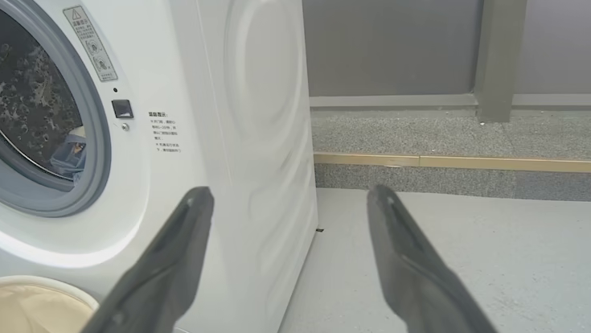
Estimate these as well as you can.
Comparing how far the spot at pixel x=359, y=132 and the spot at pixel x=550, y=330 are from the camera, the nearer is the spot at pixel x=550, y=330.
Measured from the camera, the spot at pixel x=396, y=98 is one hundred twenty-five centimetres away.
The spot at pixel x=469, y=265 and the spot at pixel x=396, y=98 are fifty-nine centimetres apart.
The scene depth at the spot at pixel x=469, y=265 is eighty-four centimetres.
Of the two, the spot at pixel x=338, y=38 and the spot at pixel x=564, y=215, the one nearest the camera is the spot at pixel x=564, y=215.
